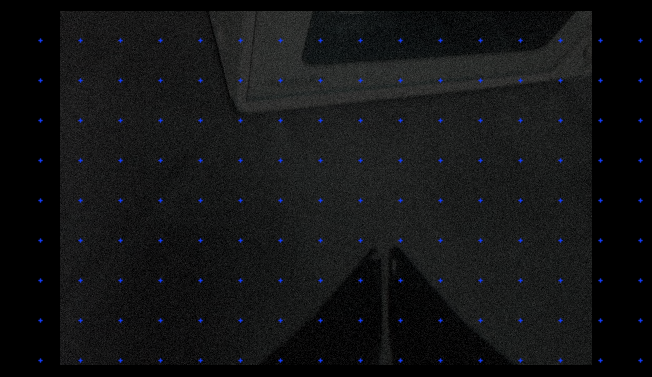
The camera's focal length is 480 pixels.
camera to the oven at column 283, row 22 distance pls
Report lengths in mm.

~283 millimeters.

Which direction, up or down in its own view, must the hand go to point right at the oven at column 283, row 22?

Up.

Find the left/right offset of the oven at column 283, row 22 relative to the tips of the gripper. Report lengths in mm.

61 millimeters left.

